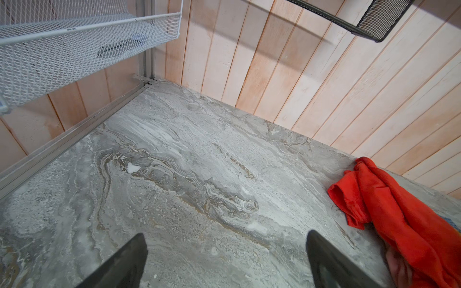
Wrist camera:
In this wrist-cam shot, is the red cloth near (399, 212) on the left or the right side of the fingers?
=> right
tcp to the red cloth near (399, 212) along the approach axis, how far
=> ~5.9 inches
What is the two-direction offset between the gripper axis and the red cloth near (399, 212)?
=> right by 12.7 inches, then down by 5.7 inches
